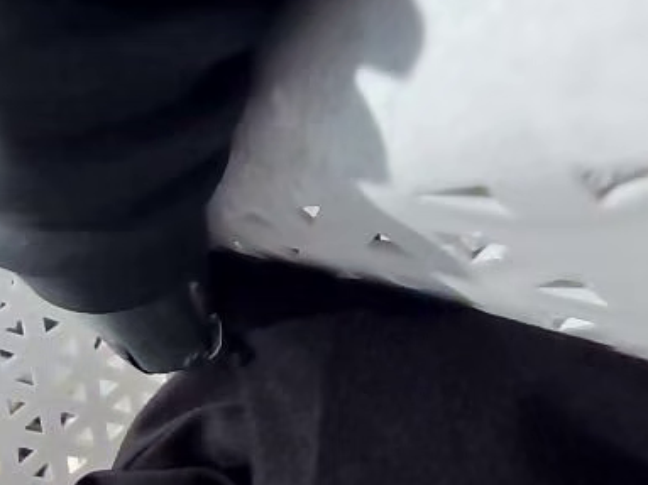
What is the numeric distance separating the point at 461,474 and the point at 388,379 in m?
0.017

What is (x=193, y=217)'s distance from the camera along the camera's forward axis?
73mm

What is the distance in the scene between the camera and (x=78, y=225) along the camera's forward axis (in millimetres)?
62

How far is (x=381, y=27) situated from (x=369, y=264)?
0.040 metres

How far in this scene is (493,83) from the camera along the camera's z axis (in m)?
0.047

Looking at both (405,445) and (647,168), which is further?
(405,445)

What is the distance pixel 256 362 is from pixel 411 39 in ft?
0.197

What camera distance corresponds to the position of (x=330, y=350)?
0.083 m

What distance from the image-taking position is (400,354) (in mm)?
80

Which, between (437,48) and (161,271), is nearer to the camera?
(437,48)

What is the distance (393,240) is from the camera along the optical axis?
72 millimetres

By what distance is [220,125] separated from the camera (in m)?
0.064

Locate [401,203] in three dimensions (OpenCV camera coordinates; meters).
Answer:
(0.010, -0.005, 0.064)

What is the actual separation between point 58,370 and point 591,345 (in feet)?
0.467

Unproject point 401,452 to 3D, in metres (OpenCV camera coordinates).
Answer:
(0.011, 0.030, 0.071)

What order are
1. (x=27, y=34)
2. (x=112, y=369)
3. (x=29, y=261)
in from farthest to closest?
1. (x=112, y=369)
2. (x=29, y=261)
3. (x=27, y=34)

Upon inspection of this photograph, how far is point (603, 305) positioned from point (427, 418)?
29mm

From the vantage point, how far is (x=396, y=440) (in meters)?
0.072

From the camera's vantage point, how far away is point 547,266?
0.063 m

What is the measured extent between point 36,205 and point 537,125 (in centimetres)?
5.3

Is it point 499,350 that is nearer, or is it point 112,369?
point 499,350

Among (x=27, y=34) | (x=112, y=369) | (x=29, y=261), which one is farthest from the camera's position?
(x=112, y=369)

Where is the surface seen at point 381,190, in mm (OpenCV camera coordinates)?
(7, -7, 64)
